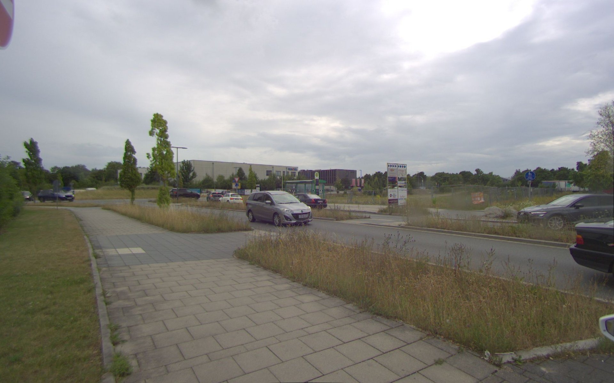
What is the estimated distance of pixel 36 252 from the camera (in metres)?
6.95

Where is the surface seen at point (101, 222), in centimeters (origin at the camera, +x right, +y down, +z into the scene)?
(-966, 127, 1463)

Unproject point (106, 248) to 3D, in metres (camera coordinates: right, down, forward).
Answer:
(-5.11, 1.34, 7.93)

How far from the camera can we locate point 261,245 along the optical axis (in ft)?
24.7

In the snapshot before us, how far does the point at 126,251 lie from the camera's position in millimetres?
7704

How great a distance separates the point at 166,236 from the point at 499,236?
10.7 metres

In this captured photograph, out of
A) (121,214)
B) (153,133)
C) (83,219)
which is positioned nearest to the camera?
(83,219)

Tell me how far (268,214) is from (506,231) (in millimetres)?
9724

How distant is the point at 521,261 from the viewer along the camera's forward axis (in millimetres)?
6902

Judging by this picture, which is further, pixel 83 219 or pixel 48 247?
pixel 83 219

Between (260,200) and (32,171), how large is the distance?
121 feet

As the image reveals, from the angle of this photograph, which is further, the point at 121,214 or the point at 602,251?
the point at 121,214

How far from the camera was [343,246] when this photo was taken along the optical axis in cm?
808

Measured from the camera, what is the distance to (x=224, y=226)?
1276cm

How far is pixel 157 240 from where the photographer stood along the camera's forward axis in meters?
9.50

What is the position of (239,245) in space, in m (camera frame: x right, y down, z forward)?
(-1.76, 1.25, 7.94)

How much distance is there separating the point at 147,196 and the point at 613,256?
44.7 meters

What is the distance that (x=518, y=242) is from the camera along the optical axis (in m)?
8.98

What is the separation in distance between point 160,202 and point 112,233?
8131mm

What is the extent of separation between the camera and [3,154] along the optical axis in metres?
10.8

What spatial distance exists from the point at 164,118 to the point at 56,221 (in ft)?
26.3

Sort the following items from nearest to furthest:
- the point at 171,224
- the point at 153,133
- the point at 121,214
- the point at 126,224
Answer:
the point at 171,224 → the point at 126,224 → the point at 153,133 → the point at 121,214
